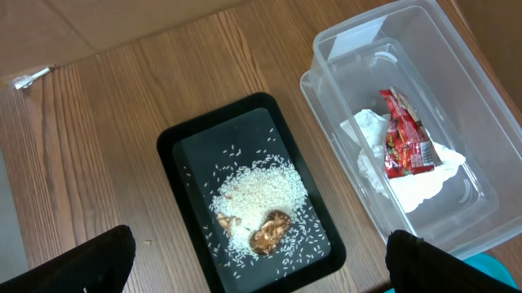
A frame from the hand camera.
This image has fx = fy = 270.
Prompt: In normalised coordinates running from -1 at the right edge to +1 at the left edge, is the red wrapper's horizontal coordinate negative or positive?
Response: negative

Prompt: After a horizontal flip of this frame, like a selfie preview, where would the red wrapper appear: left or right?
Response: left

